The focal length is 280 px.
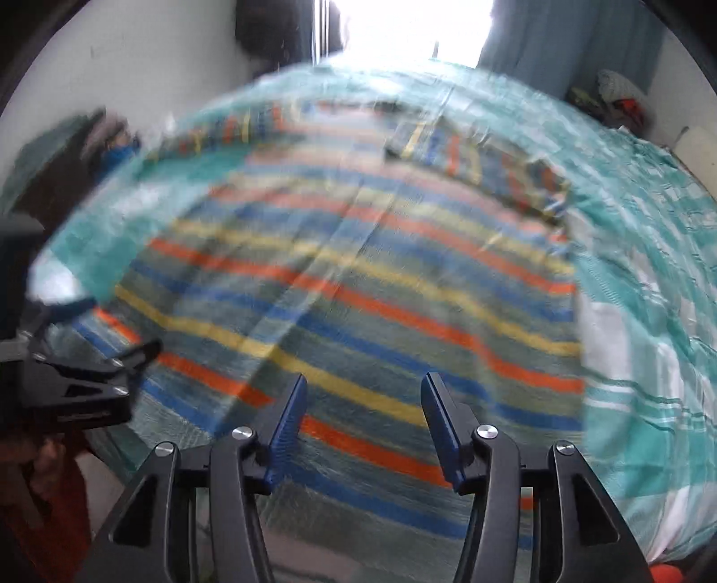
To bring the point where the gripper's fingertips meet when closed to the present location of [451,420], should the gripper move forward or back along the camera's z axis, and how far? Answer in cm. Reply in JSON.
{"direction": "back", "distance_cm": 4.6}

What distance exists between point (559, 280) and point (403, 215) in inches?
5.16

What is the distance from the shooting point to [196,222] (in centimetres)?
18.8

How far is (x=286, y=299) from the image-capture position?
14.5 cm

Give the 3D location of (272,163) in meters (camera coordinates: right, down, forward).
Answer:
(-0.091, -0.146, 0.242)

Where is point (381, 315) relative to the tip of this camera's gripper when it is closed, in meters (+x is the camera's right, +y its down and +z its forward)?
(0.009, -0.033, 0.013)

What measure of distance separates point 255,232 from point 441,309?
5.23 inches

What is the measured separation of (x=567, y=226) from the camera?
0.226 metres

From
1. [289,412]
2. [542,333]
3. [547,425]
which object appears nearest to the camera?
[289,412]

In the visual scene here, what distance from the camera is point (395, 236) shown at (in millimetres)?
180

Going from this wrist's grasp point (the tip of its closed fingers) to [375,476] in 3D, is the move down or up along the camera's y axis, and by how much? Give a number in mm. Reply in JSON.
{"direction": "down", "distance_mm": 36}

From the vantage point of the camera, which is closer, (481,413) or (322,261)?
(481,413)

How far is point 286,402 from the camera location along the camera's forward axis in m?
0.085

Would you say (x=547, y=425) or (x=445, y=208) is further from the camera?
(x=445, y=208)

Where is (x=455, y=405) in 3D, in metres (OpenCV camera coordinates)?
(0.033, 0.035, 0.091)

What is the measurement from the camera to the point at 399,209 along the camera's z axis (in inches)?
7.86

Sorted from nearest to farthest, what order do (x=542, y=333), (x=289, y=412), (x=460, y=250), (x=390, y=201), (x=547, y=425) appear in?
1. (x=289, y=412)
2. (x=547, y=425)
3. (x=542, y=333)
4. (x=460, y=250)
5. (x=390, y=201)

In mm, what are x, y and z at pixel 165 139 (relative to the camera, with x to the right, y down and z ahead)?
(-346, -296, 324)

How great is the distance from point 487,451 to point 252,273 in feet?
0.488

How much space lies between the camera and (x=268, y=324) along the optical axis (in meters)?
0.137

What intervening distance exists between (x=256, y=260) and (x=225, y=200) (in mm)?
93

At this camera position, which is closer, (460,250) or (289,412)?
(289,412)

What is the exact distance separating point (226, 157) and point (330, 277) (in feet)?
0.811

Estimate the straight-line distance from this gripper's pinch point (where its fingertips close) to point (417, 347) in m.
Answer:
0.032

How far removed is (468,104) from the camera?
43.6cm

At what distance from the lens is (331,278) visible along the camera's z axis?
0.155m

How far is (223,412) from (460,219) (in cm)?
20.7
